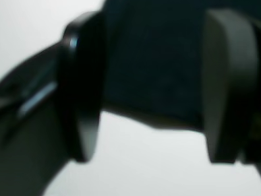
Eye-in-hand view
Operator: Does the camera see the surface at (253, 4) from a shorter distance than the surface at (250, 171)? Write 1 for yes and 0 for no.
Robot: 0
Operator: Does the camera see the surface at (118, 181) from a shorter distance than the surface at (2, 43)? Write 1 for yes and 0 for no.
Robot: 1
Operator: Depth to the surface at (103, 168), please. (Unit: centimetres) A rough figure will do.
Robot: Estimated at 20 centimetres.
